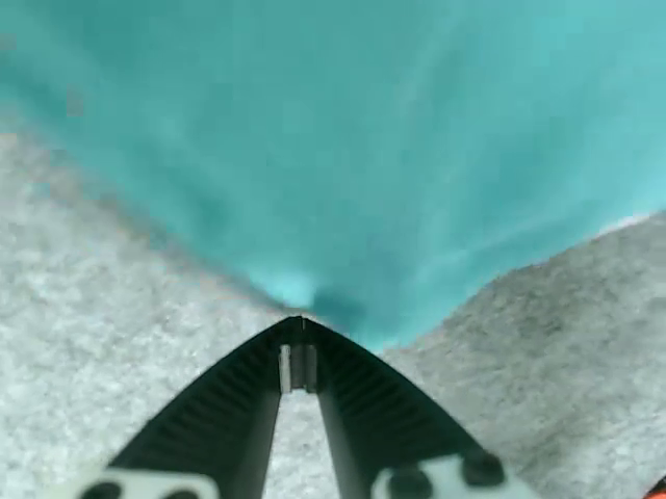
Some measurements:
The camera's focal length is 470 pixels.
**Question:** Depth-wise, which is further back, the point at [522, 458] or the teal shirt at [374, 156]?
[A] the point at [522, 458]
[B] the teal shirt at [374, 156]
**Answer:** A

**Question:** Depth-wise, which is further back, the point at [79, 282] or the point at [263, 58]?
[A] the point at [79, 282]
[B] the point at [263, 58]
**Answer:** A

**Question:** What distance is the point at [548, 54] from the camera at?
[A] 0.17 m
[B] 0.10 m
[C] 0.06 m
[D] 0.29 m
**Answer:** B

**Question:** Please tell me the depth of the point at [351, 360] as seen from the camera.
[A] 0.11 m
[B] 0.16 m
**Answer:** A

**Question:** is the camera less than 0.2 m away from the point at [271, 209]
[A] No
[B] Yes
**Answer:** B

